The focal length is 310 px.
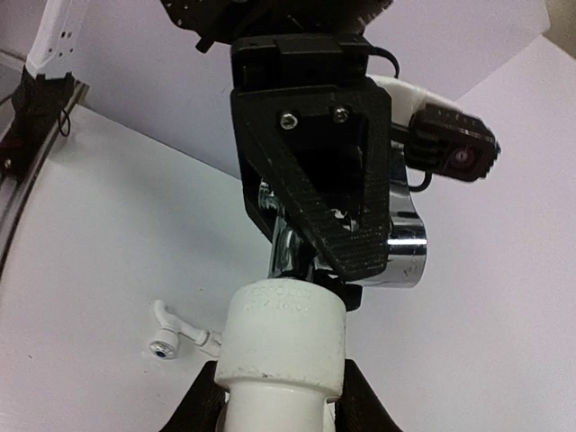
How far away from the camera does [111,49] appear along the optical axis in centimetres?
49.2

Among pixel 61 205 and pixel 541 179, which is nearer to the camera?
pixel 61 205

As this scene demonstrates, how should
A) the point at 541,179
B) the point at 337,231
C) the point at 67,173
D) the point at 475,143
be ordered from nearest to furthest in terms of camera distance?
the point at 337,231, the point at 475,143, the point at 67,173, the point at 541,179

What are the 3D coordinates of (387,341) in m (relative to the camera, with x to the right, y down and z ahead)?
(0.253, 0.298, 0.673)

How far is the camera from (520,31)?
54.5 centimetres

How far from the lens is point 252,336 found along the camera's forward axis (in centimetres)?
7.6

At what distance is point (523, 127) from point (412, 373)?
2.088 ft

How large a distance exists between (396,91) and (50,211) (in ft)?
1.615

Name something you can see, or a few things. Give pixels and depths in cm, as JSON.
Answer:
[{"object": "chrome faucet", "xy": [400, 253], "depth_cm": 9.9}, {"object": "white fitting", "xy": [283, 337], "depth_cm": 7.4}]

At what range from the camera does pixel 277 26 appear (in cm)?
17.8

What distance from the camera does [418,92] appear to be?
0.483 feet

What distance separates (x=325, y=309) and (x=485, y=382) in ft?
2.105

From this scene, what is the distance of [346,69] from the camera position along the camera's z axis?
122 mm

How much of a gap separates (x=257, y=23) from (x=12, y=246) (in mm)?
424

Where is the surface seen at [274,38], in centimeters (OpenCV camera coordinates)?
(-0.3, -7.7, 12.0)

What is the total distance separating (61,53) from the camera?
30.9cm

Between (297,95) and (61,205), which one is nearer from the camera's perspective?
(297,95)

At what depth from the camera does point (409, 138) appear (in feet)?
0.500
